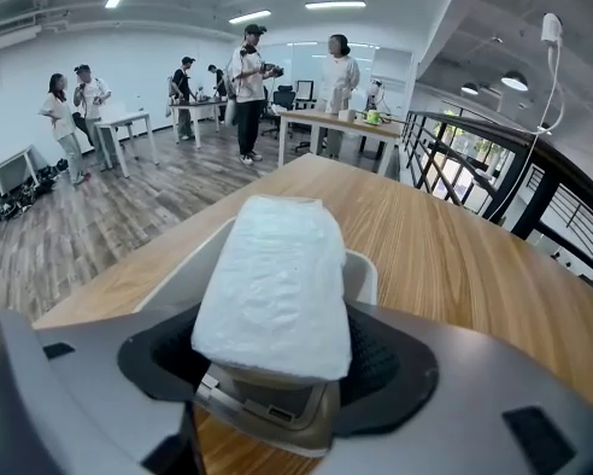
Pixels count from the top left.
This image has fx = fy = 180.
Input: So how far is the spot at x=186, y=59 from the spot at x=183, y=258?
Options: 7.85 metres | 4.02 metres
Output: 4.02 metres
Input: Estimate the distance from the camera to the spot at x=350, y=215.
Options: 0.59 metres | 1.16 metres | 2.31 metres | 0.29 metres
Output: 0.29 metres
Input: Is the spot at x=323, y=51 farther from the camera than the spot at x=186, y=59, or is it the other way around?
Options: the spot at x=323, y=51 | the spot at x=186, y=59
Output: the spot at x=323, y=51
